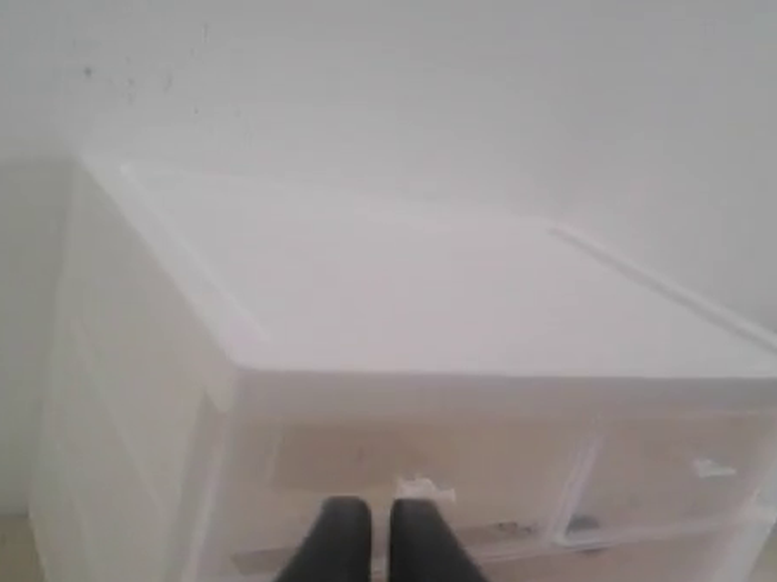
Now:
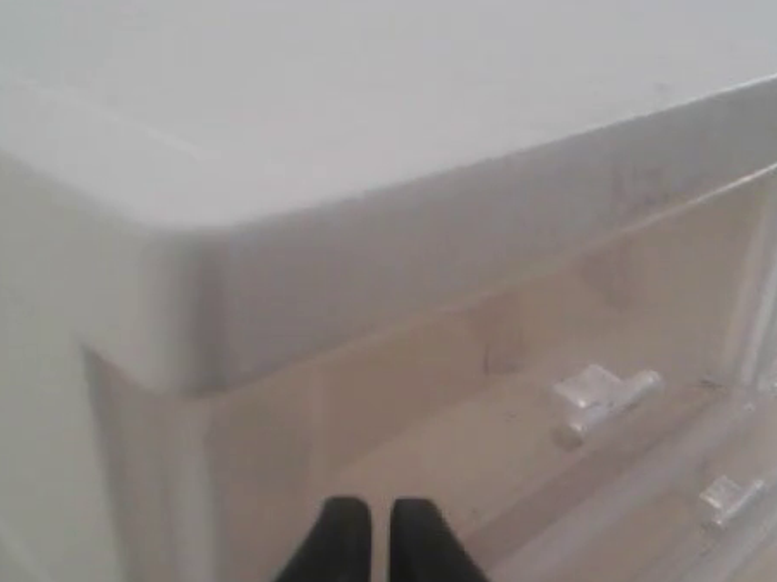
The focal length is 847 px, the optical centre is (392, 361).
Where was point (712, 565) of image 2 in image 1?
out of view
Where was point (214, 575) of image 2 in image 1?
[246, 511]
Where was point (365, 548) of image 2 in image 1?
on the gripper
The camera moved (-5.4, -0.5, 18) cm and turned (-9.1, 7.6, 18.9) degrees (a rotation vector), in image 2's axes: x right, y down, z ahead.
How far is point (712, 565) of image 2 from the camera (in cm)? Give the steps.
Match in image 1: out of view, so can't triangulate
Estimated depth ~ 35.9 cm
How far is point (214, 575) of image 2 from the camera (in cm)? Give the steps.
Match in image 1: (246, 511)
Lens distortion: small
Without the rotation = (246, 511) rotated by (9.1, -7.6, -18.9) degrees = (169, 437)
Parallax in y = 437 - 575 = -138 px
Pixels from centre = 437 - 361 = 76 px
Depth = (focal length * move down - pixels from centre * move ahead) / parallax = (847 * (-0.5) - 76 * 18) / (-138) = (-423.5 - 1368) / (-138) = -1791.5 / (-138) = 13.0 cm
